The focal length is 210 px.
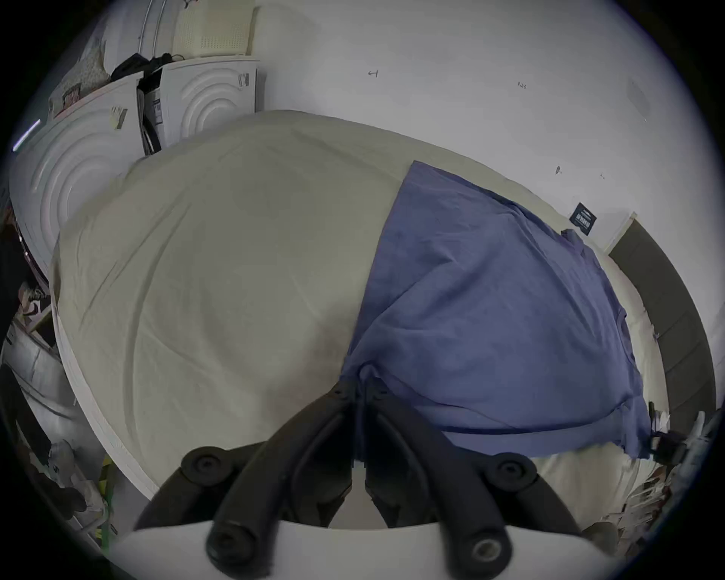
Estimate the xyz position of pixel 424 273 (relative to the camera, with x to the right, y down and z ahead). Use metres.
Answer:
(0.057, -0.016, 0.192)

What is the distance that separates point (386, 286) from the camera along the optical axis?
17.5 cm

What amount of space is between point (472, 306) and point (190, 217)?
1.033 ft

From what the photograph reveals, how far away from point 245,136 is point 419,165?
1.499 feet

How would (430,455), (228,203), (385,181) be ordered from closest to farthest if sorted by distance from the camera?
(430,455) → (228,203) → (385,181)

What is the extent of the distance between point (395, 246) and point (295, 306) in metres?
0.114

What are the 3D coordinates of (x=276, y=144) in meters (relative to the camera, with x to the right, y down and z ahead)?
(-0.188, -0.319, 0.370)

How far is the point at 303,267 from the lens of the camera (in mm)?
170

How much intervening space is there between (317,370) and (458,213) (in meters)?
0.276

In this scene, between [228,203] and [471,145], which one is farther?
[471,145]

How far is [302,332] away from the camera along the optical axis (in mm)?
139

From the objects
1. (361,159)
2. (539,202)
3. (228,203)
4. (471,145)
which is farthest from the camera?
(471,145)

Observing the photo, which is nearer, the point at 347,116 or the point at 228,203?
the point at 228,203

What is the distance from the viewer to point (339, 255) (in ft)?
0.612

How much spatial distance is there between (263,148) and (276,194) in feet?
0.761

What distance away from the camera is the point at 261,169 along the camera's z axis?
276mm

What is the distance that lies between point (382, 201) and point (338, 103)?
97.1 centimetres

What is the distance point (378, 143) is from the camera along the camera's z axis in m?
0.494

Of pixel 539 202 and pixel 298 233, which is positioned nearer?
pixel 298 233

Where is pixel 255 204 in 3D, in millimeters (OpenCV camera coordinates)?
(-124, -100, 215)

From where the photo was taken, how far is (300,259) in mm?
175

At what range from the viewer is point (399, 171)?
35.1 cm

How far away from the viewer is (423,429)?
0.215ft
